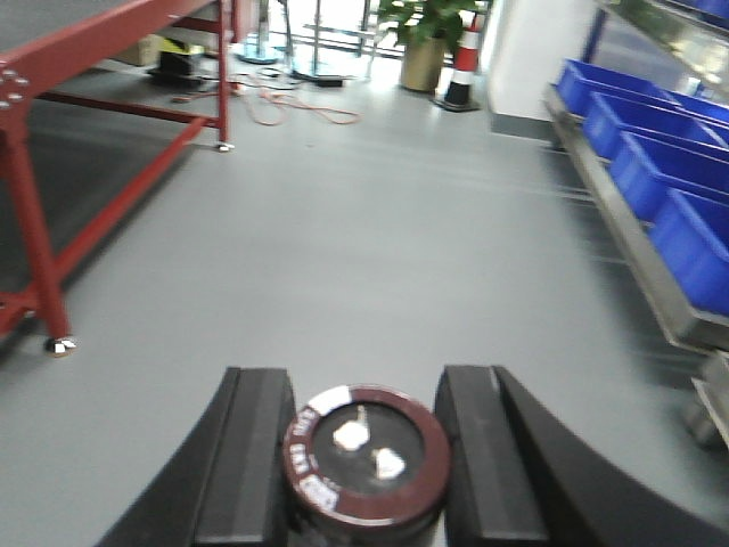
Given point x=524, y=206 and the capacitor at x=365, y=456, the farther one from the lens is point x=524, y=206.
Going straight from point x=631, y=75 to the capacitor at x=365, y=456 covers 3.07 meters.
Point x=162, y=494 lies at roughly 0.09 meters from the camera.
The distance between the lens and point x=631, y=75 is 2.75 meters.
